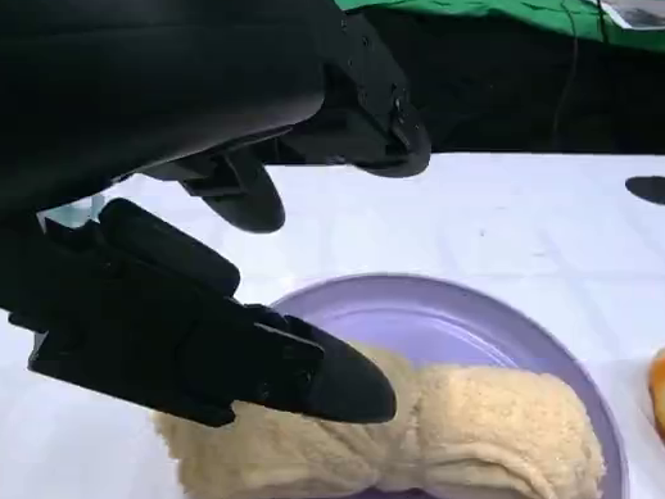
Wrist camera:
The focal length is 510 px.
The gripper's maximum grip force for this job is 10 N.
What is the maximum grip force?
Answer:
The maximum grip force is 10 N.
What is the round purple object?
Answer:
It is a plate.
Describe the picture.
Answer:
Black robot gripper fingers hover over a beige towel on a purple plate, on a white surface with part of an orange object at the right edge.
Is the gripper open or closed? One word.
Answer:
Open
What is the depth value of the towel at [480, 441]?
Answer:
around 19.1 cm
